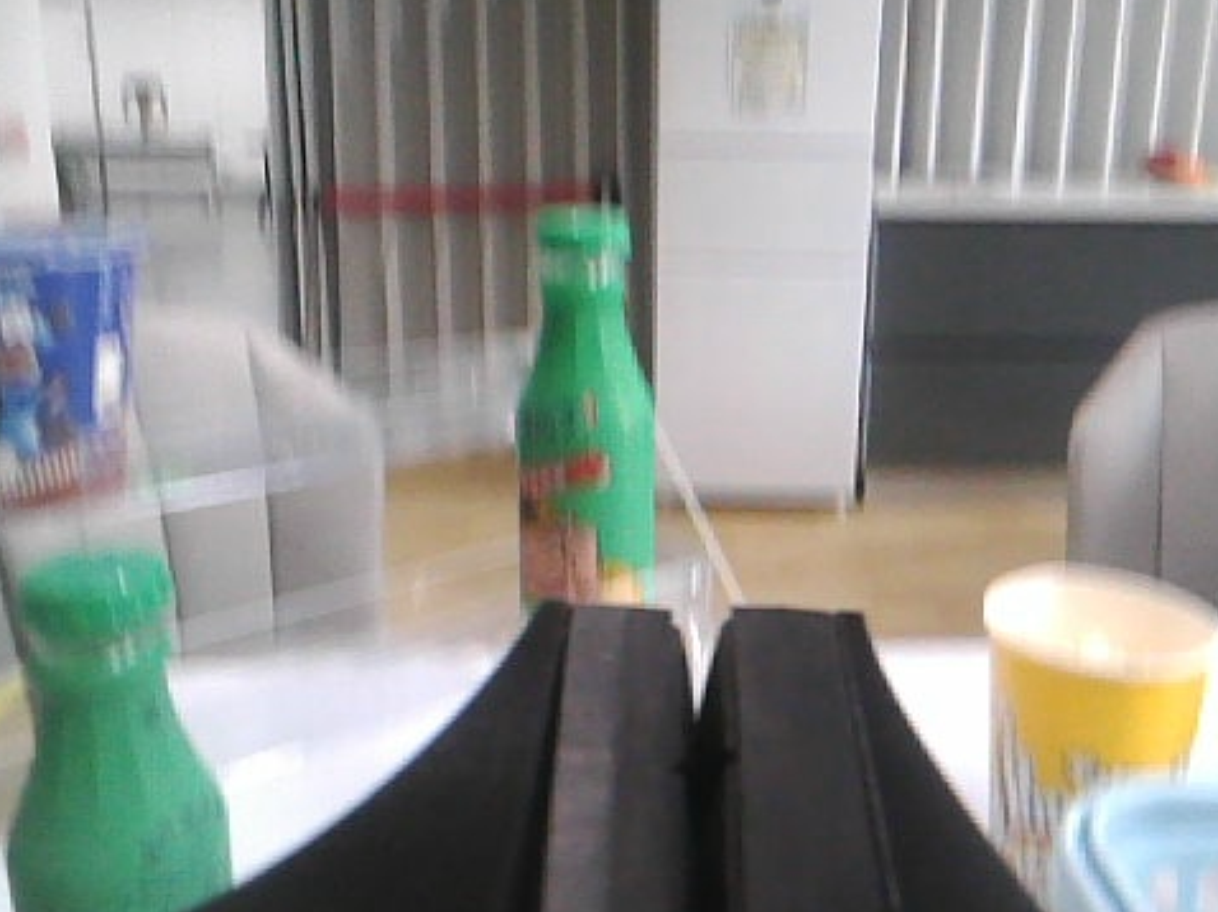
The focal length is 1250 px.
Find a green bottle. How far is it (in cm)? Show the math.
Position in the image: (584, 436)
Opposite edges: (521, 403), (651, 403)
Size in the image = 651 − 521 = 130 px
Real size ≈ 6.0 cm
Depth = focal length × real size / size in the image = 1250 × 6.0 / 130 = 57.7 cm
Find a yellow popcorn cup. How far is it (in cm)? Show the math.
Position in the image: (1099, 653)
Opposite edges: (991, 730), (1197, 722)
Size in the image = √((1197 − 991)² + (730 − 722)²) = 206 px
Real size ≈ 10.3 cm
Depth = focal length × real size / size in the image = 1250 × 10.3 / 206 = 62.5 cm
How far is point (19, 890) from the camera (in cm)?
38.8
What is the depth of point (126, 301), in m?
0.499
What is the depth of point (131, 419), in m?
0.514
